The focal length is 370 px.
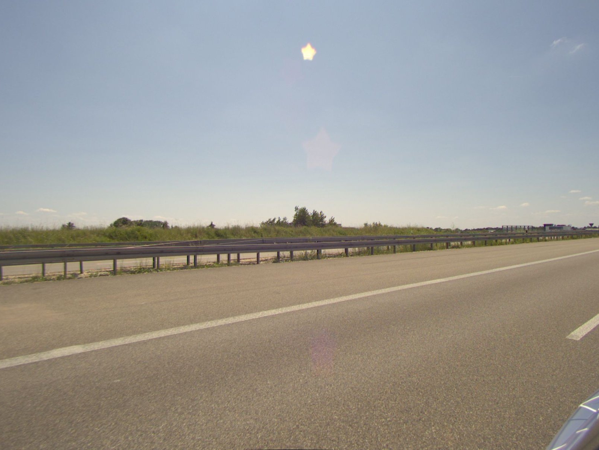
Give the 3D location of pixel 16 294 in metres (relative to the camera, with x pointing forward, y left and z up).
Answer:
(7.82, 6.02, -1.42)

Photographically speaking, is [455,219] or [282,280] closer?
[282,280]

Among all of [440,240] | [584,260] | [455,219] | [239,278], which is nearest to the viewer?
[239,278]

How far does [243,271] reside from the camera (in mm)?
11577

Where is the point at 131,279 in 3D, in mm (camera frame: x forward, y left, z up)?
(9750, 4418, -1395)

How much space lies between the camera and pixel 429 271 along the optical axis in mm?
11617

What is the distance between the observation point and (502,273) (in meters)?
11.2

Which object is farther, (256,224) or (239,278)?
(256,224)

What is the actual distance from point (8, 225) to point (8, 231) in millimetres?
793

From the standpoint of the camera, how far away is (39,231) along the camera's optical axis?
73.8 feet

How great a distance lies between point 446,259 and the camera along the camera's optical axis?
15.7m

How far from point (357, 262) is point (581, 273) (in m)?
6.89

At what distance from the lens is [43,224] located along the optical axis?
22353 millimetres

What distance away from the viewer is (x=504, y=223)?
201 ft

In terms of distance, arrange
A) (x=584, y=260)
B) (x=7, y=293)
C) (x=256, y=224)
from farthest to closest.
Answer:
(x=256, y=224) → (x=584, y=260) → (x=7, y=293)

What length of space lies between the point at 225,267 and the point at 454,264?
26.9 ft

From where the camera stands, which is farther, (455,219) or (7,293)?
(455,219)

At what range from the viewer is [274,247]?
1515cm

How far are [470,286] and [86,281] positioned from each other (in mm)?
9503

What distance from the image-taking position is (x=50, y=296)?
7591mm

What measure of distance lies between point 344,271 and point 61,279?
26.2ft

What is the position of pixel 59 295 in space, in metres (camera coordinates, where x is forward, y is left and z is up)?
(7.67, 4.99, -1.41)

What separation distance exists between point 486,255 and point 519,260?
2398 millimetres
